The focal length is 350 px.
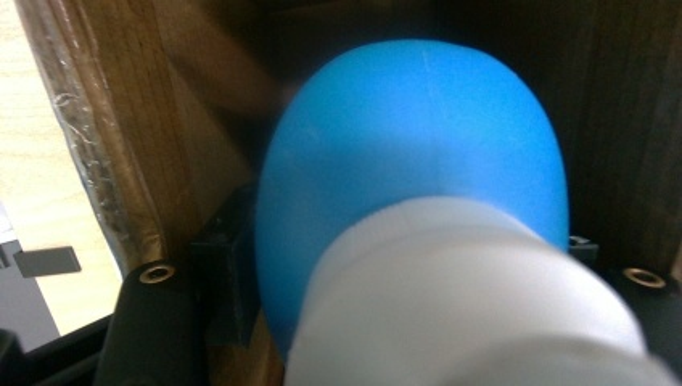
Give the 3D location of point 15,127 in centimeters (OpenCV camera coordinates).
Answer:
(-21.6, -4.3, 23.0)

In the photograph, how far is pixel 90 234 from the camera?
0.257 metres

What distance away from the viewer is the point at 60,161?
0.237 m

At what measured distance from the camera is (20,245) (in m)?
0.265

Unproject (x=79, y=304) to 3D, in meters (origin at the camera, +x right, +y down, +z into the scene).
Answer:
(-0.210, 0.089, 0.278)

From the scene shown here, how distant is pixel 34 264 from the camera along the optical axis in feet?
0.868

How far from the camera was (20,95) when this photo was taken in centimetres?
22.3

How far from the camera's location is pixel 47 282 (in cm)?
27.1

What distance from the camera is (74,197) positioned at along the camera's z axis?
0.247 metres

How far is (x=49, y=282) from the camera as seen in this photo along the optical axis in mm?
271

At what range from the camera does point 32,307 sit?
0.921 feet
